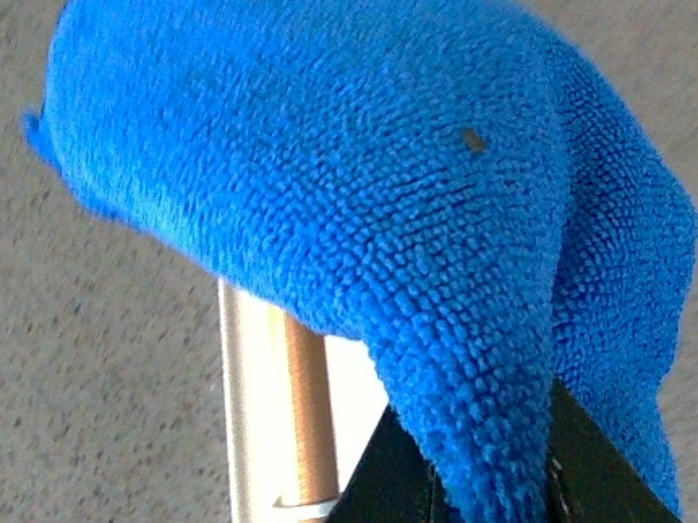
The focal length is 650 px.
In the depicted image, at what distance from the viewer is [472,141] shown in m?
0.086

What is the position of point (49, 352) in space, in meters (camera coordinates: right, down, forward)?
(-0.131, 0.039, 0.298)

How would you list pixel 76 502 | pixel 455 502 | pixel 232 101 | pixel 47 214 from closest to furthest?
1. pixel 455 502
2. pixel 232 101
3. pixel 76 502
4. pixel 47 214

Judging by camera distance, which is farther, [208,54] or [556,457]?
[208,54]

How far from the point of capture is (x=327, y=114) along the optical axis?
9.0cm

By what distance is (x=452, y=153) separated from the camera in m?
0.084

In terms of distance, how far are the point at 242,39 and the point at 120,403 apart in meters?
0.228

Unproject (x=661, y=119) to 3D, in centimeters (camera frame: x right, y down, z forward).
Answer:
(17.9, -8.2, 35.1)

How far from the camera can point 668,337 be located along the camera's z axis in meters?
0.122

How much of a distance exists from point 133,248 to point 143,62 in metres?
0.217

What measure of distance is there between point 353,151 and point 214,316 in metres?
0.232

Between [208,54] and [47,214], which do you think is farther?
[47,214]

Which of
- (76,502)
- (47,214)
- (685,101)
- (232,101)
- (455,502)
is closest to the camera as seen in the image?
(455,502)

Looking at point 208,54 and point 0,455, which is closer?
point 208,54

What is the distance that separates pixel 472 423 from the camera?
68mm

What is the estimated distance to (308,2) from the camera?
0.108m

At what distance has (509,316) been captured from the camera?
0.238 feet

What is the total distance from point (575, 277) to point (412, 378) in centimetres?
5.3

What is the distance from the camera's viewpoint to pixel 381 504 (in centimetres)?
6.6

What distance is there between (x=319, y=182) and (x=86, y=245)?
10.15 inches

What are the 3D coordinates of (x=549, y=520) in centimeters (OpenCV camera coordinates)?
(2.1, 2.7, 6.8)

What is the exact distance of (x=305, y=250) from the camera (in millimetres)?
81

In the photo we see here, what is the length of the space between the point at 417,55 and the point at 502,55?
1.7cm
